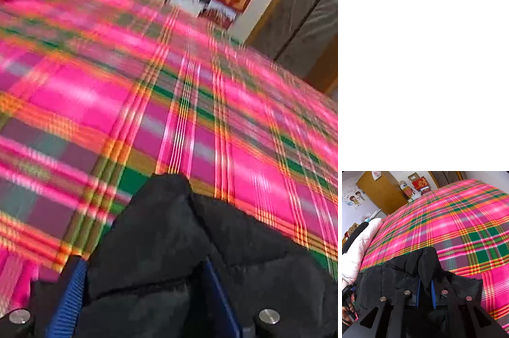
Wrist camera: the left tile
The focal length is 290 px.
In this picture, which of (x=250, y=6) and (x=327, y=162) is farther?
(x=250, y=6)

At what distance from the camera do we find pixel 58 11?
51.9 centimetres

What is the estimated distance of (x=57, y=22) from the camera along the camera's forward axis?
1.543ft

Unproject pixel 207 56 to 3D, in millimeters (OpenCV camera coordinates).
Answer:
(101, -283, 674)

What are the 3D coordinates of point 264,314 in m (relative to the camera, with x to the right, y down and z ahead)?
(0.029, 0.042, 0.073)

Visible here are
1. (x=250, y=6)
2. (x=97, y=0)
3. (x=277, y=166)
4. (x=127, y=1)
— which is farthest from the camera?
(x=250, y=6)

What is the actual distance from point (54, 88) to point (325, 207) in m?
0.465

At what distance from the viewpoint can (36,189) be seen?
230mm

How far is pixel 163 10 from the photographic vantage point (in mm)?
826

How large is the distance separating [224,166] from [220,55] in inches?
18.70

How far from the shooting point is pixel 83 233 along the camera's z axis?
0.741ft

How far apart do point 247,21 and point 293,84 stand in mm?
1730

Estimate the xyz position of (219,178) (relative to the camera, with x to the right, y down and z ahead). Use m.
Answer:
(0.063, 0.011, 0.351)

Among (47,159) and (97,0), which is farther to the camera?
(97,0)

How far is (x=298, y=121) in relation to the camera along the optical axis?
66.1cm

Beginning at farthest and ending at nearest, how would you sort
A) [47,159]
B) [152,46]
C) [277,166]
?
1. [152,46]
2. [277,166]
3. [47,159]

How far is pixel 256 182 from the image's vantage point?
387 millimetres

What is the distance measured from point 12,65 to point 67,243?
25.8 centimetres

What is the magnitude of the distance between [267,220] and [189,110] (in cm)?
20.4

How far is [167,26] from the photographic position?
0.712m

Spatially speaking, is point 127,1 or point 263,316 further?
point 127,1

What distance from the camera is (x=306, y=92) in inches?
36.82

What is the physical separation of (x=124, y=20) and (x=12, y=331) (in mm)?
692
